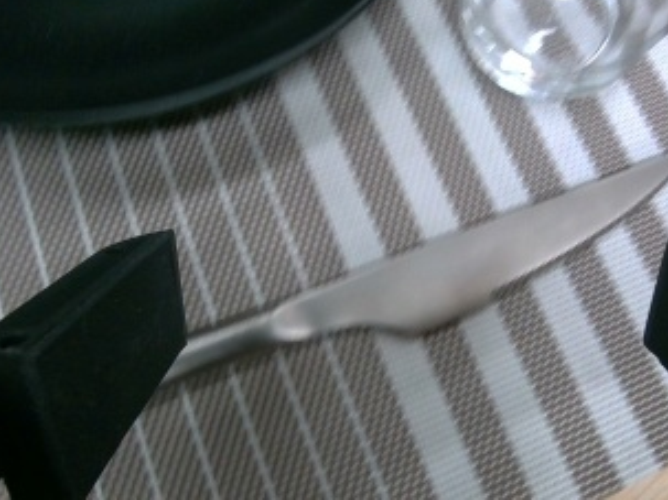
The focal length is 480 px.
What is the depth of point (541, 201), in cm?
13.4
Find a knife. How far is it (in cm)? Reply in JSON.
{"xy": [406, 294], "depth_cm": 12.5}
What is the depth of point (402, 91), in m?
0.143
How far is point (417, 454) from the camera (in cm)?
12.1
